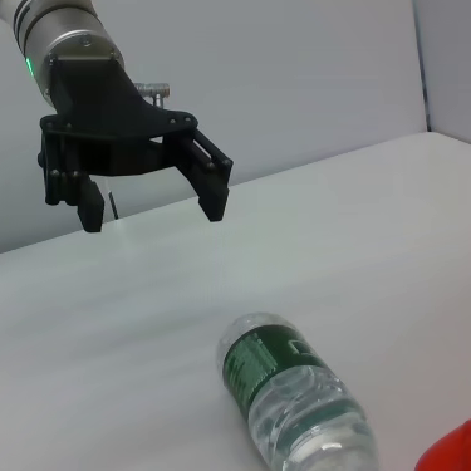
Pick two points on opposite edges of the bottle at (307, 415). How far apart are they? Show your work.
Real span ≈ 6.3 cm
Edge pixels: (252, 442), (352, 395)
Span in pixels = √((352 - 252)² + (442 - 395)²) = 110 px
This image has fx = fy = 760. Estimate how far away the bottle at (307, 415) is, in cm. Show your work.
Depth = focal length × real span / span in pixels = 760 × 6.3 / 110 = 43.5 cm
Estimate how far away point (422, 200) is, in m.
0.760
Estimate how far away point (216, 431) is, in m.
0.490
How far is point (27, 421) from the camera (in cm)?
55.2
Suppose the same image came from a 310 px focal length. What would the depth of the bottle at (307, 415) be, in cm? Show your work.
Depth = focal length × real span / span in pixels = 310 × 6.3 / 110 = 17.8 cm
